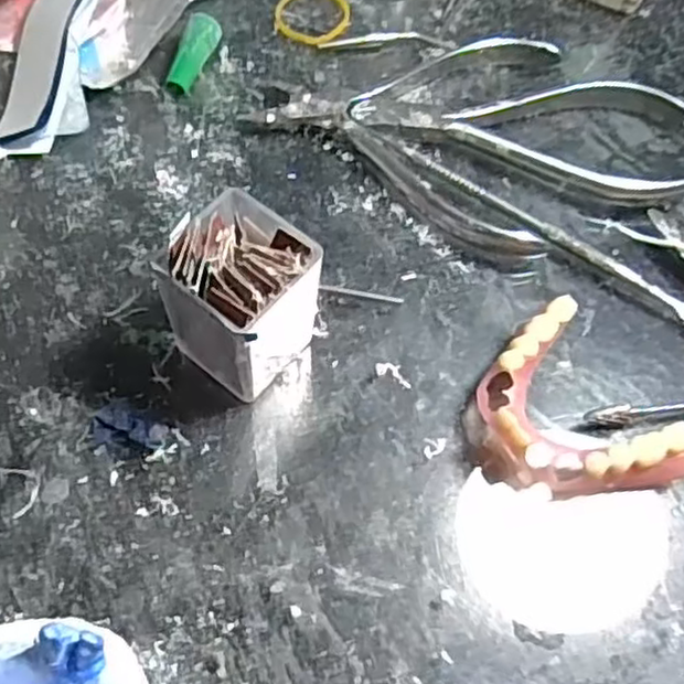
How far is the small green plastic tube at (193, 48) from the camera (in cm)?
29.5
